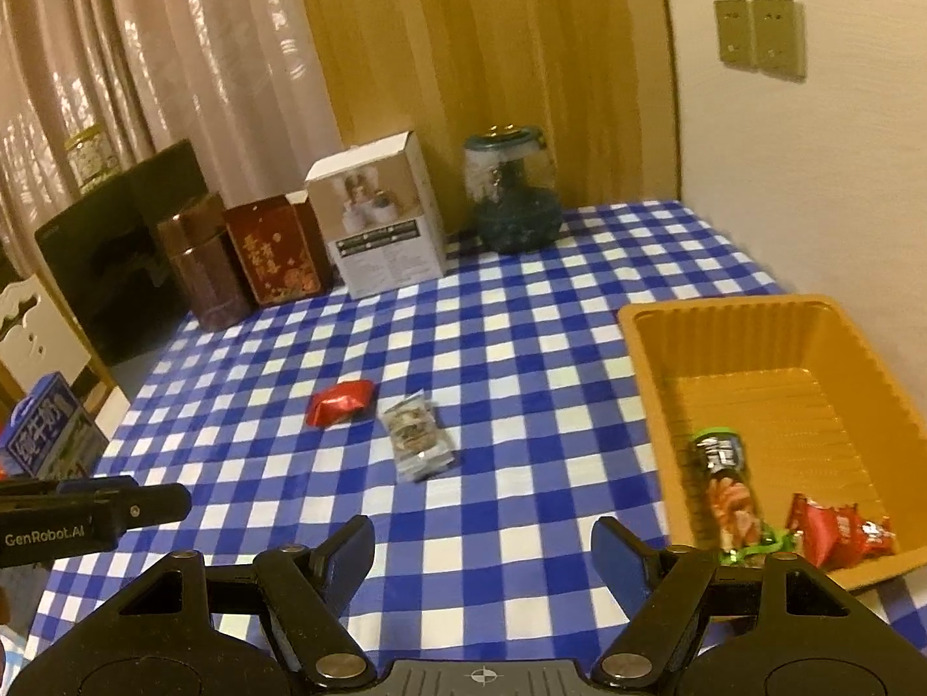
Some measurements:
How wide does the dark snack located at (417, 438) measure? 4.5 centimetres
Of the two, the red snack packet and the dark snack located at (417, 438), which one is farther back? the red snack packet
Depth to the long tube-shaped snack located at (725, 486), please. 28.4 centimetres
Estimate the distance between the camera and the orange tray. 34.8 centimetres
